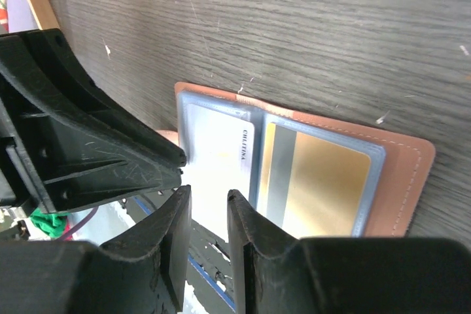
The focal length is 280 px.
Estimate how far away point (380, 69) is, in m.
0.107
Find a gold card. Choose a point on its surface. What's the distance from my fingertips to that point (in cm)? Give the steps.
Where the fingertips would meet: at (208, 195), depth ~ 14.9 cm
Gold card: at (314, 170), depth ~ 13.2 cm
Ahead = object depth - fingertip depth = 13.2 - 14.9 = -1.7 cm
Right of the fingertips ~ 5.0 cm
Down from the fingertips ~ -1.3 cm
Distance = sqrt(ahead**2 + right**2 + down**2) = sqrt((-1.7)**2 + 5.0**2 + (-1.3)**2) = 5.4 cm
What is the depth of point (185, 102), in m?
0.192
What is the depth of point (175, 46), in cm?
20.1
